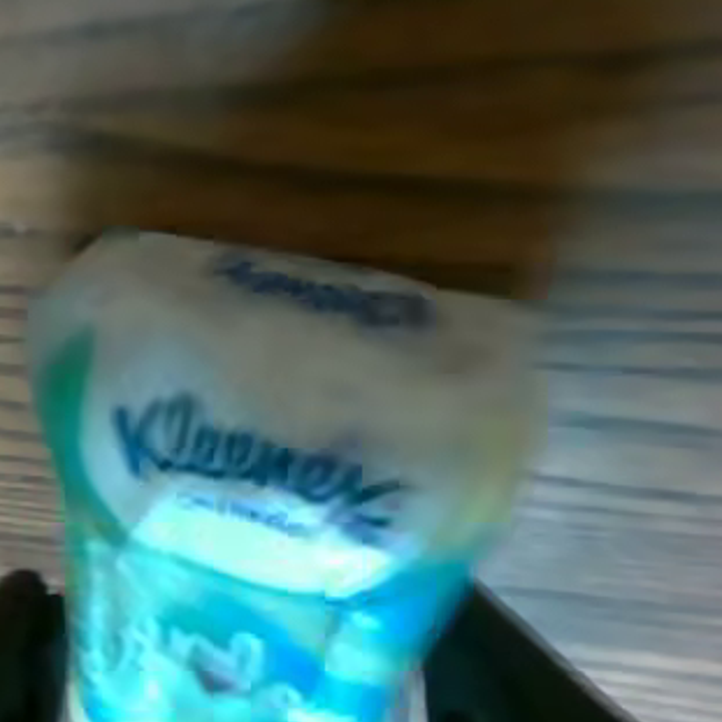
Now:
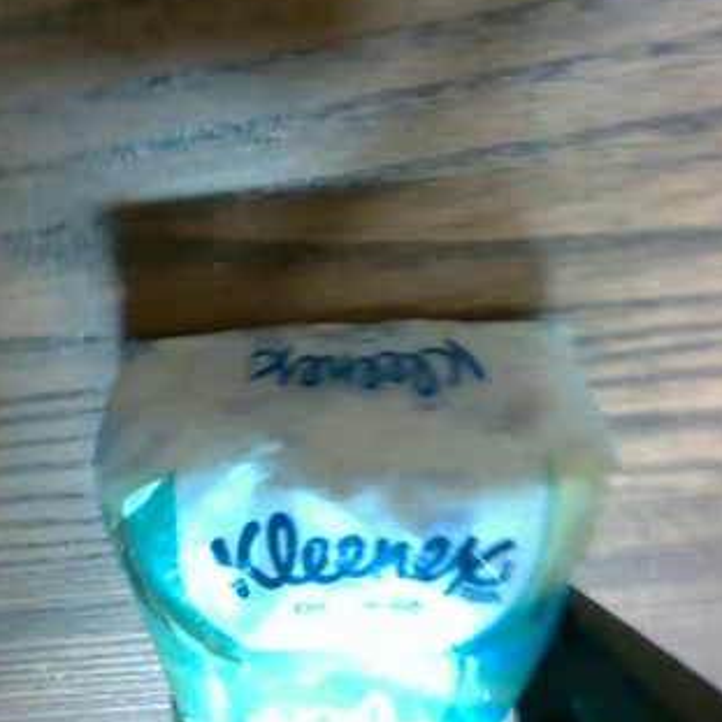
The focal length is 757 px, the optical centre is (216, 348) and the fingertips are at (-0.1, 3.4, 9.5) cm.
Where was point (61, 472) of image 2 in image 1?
[2, 375]
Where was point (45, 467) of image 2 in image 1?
out of view
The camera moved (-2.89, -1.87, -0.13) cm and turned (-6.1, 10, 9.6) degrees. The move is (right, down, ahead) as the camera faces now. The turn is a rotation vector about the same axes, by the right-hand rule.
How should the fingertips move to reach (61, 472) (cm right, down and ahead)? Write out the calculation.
Match in image 1: (2, 375)
Lens distortion: small
With the camera's turn undone = (2, 375) rotated by (6.1, -10, -9.6) degrees = (-148, 343)
Disparity in x = -148 - 61 = -209 px
Pixels from centre = -148 - 216 = -364 px
Depth = (focal length * move right - pixels from centre * move ahead) / disparity = (757 * (-2.89) - (-364) * (-0.13)) / (-209) = (-2187.73 - 47.32) / (-209) = -2235.05 / (-209) = 10.7 cm
Right of the camera = (x - centre x) * depth / focal length = (61 - 216) * 10.7 / 757 = -2.2 cm
Down from the camera = (y - centre y) * depth / focal length = (472 - 348) * 10.7 / 757 = 1.8 cm
Offset = (right, down, depth) - fingertips = (-2.2, 1.8, 10.7) - (-0.1, 3.4, 9.5) = (-2.1, -1.6, 1.2) cm
Is that point where the fingertips would close? no
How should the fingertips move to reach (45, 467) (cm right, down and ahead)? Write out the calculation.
Match in image 1: out of view, so can't triangulate
Depth by eye: about 10.8 cm
Right of the camera = (x - centre x) * depth / focal length = (45 - 216) * 10.8 / 757 = -2.4 cm
Down from the camera = (y - centre y) * depth / focal length = (467 - 348) * 10.8 / 757 = 1.7 cm
Offset = (right, down, depth) - fingertips = (-2.4, 1.7, 10.8) - (-0.1, 3.4, 9.5) = (-2.3, -1.7, 1.3) cm
Is that point where the fingertips would close? no
